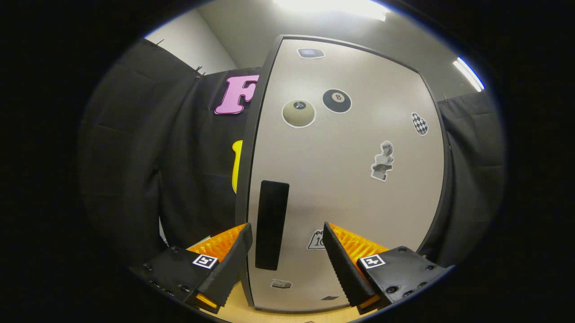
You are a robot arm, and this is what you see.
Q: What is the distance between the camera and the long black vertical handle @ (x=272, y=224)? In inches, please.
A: Approximately 6.8 inches.
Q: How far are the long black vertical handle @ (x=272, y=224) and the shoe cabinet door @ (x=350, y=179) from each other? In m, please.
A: About 0.121 metres, straight-line.
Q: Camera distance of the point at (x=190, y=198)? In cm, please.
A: It's about 67.5 centimetres away.
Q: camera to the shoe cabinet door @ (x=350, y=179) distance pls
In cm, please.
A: About 17.9 centimetres from the camera.
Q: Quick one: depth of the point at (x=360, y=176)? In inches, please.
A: 7.1 inches from the camera.
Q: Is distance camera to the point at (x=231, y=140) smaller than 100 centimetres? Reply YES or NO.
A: YES
